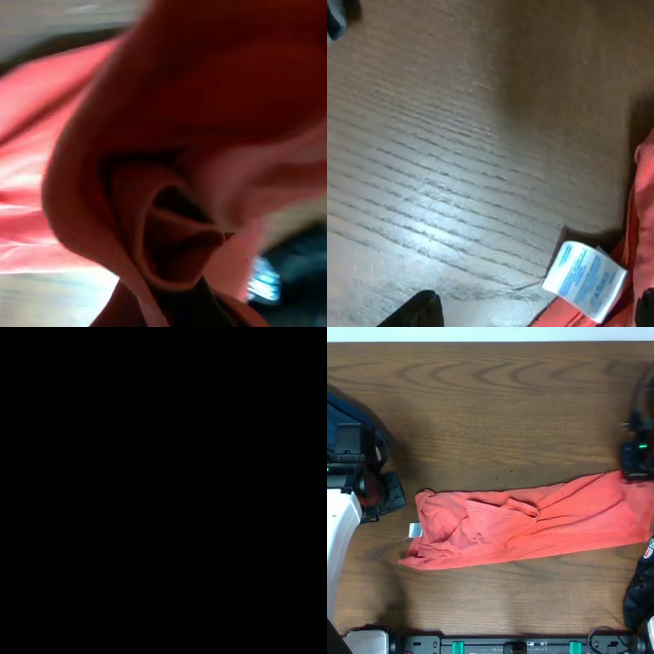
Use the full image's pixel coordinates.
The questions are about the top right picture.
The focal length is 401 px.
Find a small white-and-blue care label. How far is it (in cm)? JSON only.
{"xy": [583, 279], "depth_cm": 20.1}
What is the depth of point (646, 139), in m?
0.191
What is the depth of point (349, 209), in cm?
19.3
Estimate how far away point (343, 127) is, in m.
0.184
